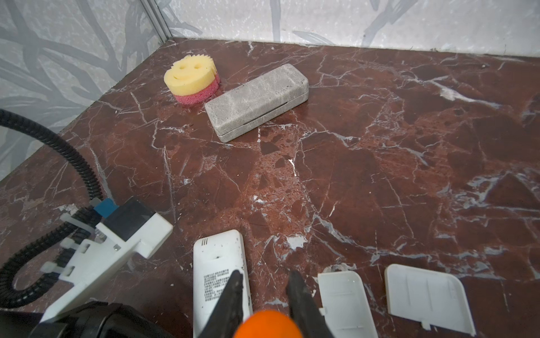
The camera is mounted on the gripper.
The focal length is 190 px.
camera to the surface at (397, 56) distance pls 33.2 cm from the camera.
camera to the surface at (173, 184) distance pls 27.8 cm from the camera.
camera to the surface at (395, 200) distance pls 20.9 cm from the camera.
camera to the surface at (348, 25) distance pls 38.5 cm from the camera.
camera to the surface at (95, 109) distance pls 43.3 cm from the camera.
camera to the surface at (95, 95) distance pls 51.6 cm from the camera.
